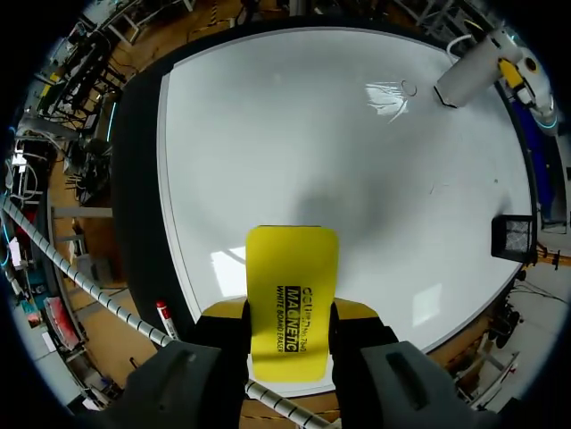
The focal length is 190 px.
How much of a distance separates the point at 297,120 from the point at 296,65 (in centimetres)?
9.6

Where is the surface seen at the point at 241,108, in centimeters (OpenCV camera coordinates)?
(-6.0, -13.5, 19.7)

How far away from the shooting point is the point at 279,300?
0.089m

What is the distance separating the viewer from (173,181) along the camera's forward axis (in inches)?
7.89

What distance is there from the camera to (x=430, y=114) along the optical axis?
0.191 meters

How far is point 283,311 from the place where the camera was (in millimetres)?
89

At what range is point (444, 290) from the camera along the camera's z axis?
19.5 centimetres

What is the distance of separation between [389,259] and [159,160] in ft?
1.052

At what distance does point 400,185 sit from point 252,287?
19.8 centimetres

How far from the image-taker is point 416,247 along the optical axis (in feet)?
0.641

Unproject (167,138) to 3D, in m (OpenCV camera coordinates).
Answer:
(-0.168, -0.110, 0.200)

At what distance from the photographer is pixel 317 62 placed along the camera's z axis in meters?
0.194

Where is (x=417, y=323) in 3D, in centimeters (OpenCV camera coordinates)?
(18.6, 15.4, 19.7)

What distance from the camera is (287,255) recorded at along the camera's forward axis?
92 millimetres

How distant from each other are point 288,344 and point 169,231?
7.71 inches

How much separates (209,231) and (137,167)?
0.161 meters

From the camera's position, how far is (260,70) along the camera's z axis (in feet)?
0.644

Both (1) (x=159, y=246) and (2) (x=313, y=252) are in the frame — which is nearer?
(2) (x=313, y=252)

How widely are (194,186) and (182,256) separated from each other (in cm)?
8.6
